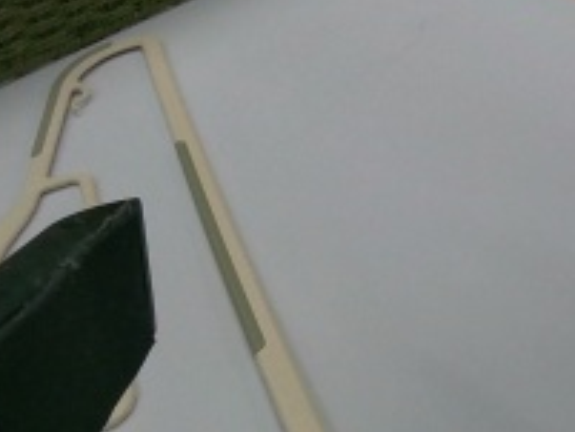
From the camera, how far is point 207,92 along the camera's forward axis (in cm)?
38.7

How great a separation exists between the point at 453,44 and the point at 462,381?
0.242m

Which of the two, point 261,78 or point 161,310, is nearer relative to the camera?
point 161,310

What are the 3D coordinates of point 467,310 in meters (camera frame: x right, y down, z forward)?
(0.073, 0.038, 0.245)

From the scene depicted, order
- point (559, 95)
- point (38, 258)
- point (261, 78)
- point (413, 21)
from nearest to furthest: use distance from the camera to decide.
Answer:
point (38, 258)
point (559, 95)
point (261, 78)
point (413, 21)

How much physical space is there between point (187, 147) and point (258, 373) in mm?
148

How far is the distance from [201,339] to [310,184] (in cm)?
9.7

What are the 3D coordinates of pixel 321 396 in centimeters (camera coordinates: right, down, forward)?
(1.3, 6.6, 23.1)

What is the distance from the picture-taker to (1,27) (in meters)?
0.408

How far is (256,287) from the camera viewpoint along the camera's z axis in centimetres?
26.9

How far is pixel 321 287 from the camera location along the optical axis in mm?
266

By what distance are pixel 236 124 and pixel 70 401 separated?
291 millimetres

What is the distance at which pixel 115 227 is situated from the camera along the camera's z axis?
0.085 m

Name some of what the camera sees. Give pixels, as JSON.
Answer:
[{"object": "beige hanger", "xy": [221, 250]}]

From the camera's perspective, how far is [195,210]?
31.3 cm

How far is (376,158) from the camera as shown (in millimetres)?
320

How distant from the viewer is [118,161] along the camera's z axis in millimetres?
349

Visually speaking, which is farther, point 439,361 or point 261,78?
point 261,78
